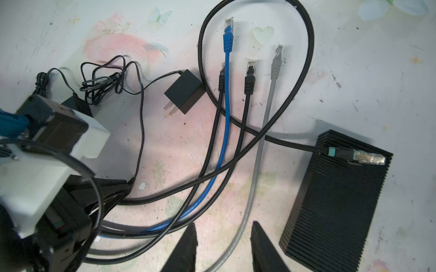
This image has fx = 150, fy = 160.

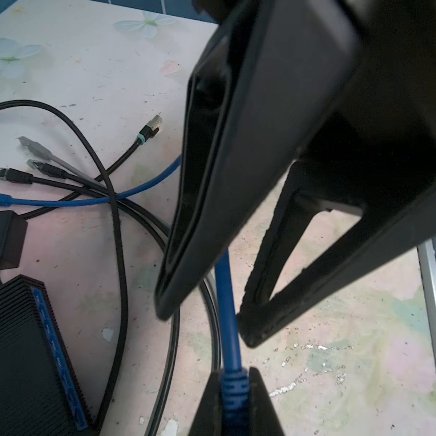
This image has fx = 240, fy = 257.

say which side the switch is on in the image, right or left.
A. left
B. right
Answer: A
